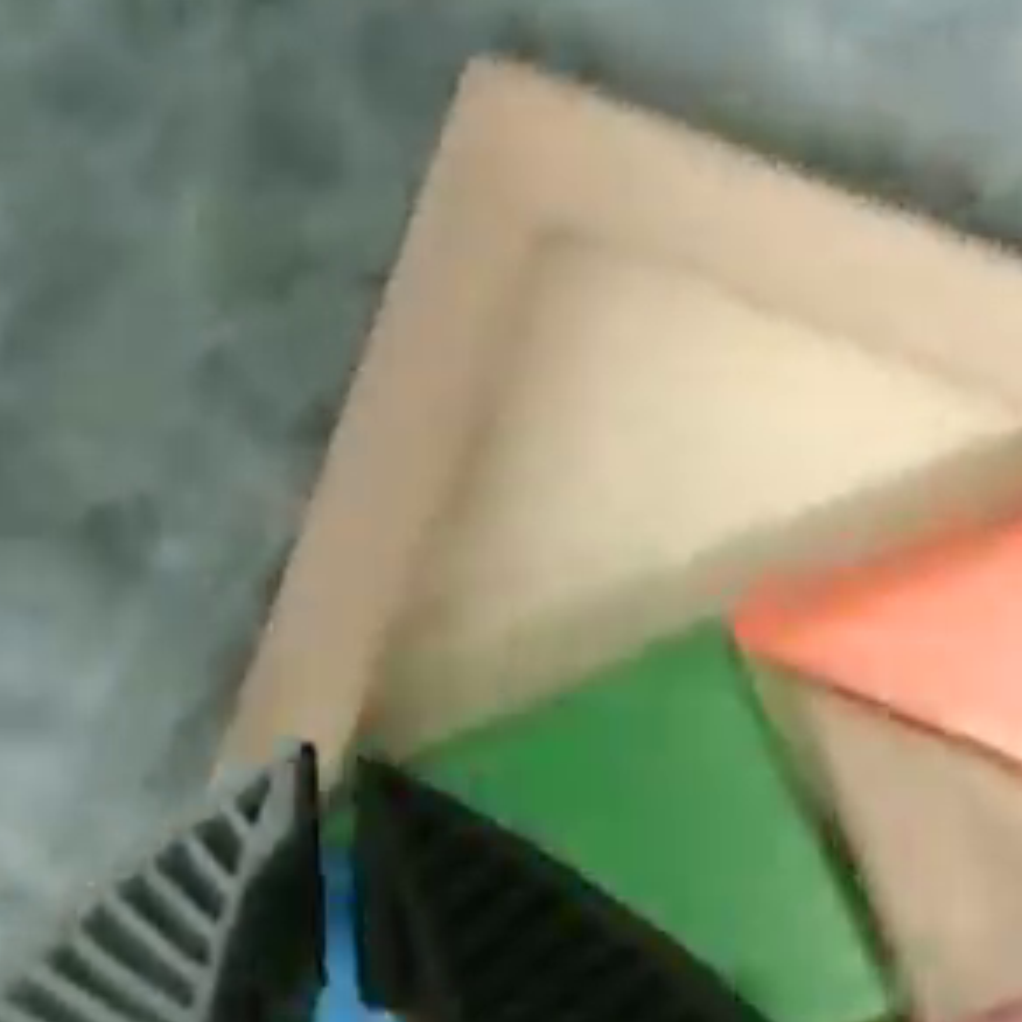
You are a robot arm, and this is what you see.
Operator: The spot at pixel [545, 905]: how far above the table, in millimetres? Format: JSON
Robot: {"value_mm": 31}
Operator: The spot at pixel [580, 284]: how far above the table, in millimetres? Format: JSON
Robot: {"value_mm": 0}
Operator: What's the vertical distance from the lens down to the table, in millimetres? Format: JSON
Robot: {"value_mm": 127}
